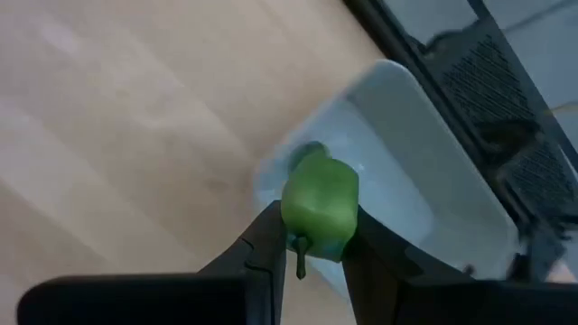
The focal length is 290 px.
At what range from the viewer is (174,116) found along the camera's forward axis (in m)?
0.236

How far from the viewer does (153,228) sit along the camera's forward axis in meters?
0.236

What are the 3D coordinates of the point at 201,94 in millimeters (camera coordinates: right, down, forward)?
(-73, -58, 241)

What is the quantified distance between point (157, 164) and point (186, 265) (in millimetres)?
88

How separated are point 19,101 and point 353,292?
25.5cm

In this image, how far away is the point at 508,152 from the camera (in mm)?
299

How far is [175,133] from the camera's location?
0.777 ft

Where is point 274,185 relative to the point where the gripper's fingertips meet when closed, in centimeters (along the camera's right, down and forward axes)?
(-2.5, 0.0, 14.9)

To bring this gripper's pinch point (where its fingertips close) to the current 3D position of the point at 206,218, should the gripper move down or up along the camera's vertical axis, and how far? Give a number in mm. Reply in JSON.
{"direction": "down", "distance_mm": 26}

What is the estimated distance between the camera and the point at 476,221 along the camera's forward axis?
265 millimetres

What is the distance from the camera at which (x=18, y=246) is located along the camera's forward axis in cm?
21.0

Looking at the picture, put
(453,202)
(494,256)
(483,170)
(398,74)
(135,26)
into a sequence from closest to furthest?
1. (398,74)
2. (135,26)
3. (494,256)
4. (453,202)
5. (483,170)

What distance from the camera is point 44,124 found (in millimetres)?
211

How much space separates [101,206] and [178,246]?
6.6cm

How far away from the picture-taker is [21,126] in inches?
8.13

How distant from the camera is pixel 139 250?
234mm

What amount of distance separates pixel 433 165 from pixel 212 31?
22.0cm

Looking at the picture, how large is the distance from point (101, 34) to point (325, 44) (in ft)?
0.599

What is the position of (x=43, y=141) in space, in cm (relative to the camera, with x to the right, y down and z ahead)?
(-17.9, -1.7, 21.1)

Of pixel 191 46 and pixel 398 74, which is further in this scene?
pixel 191 46

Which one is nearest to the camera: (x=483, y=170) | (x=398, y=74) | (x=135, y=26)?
(x=398, y=74)

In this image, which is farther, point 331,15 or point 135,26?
point 331,15

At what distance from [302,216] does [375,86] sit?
6.80 inches

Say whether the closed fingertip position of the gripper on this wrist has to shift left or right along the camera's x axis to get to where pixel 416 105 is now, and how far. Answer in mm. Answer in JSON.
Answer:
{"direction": "right", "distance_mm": 82}

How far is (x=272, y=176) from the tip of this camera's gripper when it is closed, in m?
0.150

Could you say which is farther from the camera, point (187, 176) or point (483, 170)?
point (483, 170)

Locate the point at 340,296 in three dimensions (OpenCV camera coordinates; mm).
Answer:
(50, 130, 289)
